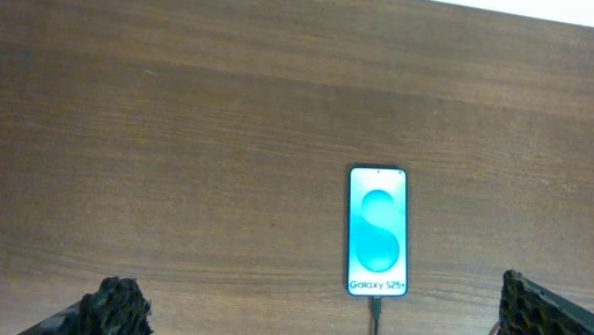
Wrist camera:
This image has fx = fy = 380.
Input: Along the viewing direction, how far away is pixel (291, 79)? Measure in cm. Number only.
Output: 50.2
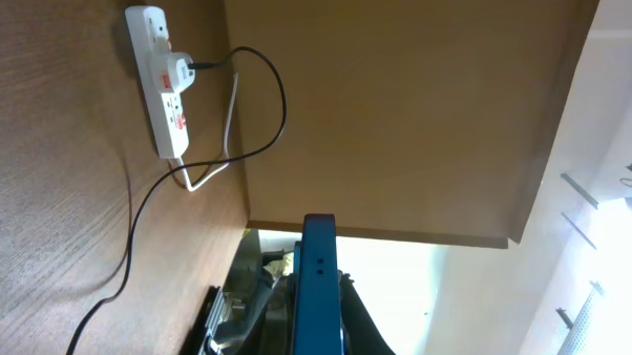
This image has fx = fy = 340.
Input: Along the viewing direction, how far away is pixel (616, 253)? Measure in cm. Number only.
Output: 215.7
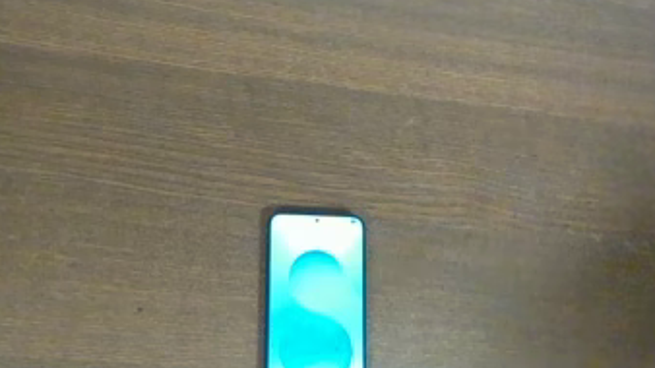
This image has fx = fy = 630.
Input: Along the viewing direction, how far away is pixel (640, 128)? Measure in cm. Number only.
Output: 59.7
